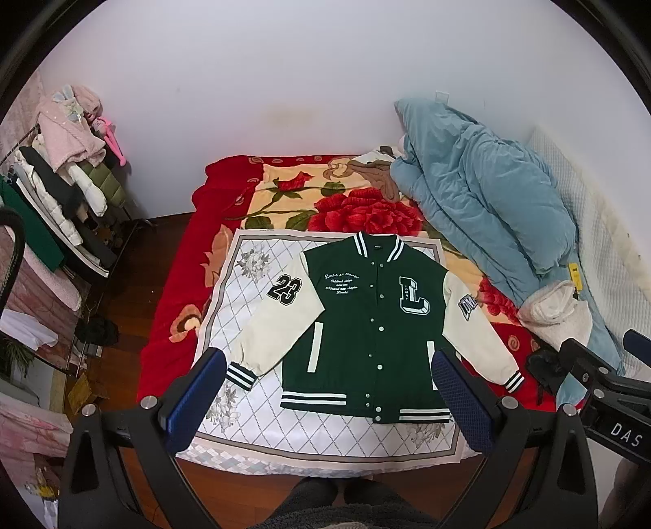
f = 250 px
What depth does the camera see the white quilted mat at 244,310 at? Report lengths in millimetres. 896 millimetres.
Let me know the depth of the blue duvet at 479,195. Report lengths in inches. 36.2 inches.
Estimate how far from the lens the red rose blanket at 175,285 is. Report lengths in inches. 35.8 inches.
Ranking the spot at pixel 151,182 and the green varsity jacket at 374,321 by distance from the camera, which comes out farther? The spot at pixel 151,182.
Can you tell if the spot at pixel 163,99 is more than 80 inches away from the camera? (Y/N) N.
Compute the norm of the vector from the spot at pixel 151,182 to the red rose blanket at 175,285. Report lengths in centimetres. 115.6 centimetres.
